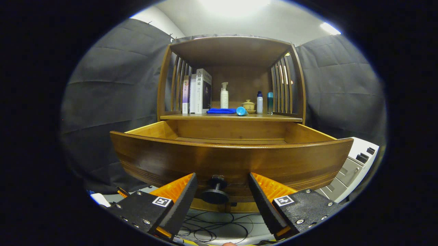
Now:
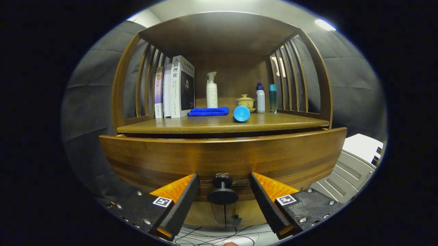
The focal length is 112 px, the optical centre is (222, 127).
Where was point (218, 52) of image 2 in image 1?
[230, 64]
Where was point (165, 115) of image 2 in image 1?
[190, 111]
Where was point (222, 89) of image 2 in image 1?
[232, 94]
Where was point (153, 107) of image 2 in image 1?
[181, 105]
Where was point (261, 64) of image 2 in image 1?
[264, 75]
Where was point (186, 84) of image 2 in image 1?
[206, 90]
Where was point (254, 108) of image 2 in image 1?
[255, 110]
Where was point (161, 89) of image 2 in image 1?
[188, 92]
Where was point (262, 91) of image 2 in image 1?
[261, 98]
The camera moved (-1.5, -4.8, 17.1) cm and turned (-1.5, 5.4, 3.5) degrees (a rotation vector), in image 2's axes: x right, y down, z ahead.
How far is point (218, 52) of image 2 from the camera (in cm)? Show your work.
In image 1: (230, 64)
Lens distortion: too large to triangulate
Depth ≈ 46.0 cm
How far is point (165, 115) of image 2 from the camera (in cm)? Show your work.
In image 1: (190, 111)
Lens distortion: too large to triangulate
Depth ≈ 38.2 cm
